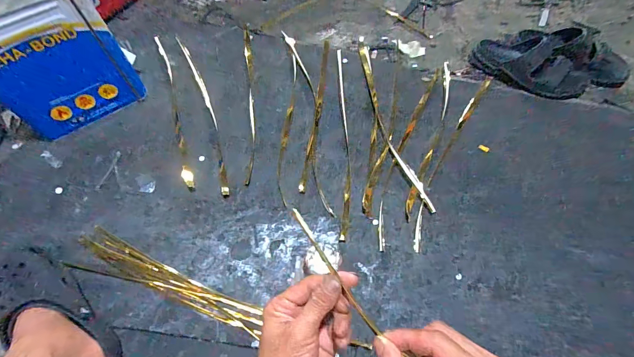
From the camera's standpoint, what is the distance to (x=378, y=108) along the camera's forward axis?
0.745 metres

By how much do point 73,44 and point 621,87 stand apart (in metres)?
1.188

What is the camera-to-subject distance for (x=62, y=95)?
62.9cm

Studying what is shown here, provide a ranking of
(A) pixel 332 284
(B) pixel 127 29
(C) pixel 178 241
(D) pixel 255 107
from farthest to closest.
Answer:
1. (B) pixel 127 29
2. (D) pixel 255 107
3. (C) pixel 178 241
4. (A) pixel 332 284

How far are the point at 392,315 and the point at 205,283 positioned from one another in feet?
1.097

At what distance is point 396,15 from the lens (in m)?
0.928

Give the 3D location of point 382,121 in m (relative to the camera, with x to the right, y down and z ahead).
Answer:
(0.149, -0.130, 0.731)

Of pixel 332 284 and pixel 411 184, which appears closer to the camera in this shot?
pixel 332 284

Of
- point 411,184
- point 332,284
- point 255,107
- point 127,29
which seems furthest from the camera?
point 127,29

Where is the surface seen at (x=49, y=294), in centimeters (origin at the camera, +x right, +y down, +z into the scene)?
(-42.4, 18.5, 50.9)

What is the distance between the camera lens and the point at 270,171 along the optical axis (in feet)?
2.255

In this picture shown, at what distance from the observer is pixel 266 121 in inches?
28.82

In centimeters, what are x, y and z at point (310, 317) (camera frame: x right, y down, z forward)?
(-0.6, 11.8, 27.3)

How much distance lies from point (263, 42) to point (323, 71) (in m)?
0.181

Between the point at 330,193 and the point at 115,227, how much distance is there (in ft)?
1.338

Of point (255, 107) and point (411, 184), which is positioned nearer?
point (411, 184)

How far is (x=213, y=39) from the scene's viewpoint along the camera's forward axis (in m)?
0.839

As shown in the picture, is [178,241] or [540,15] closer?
[178,241]

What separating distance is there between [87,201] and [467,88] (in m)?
0.837

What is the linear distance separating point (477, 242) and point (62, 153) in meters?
0.857

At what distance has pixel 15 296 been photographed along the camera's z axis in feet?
1.690

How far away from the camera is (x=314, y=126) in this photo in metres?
0.736

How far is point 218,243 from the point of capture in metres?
0.602
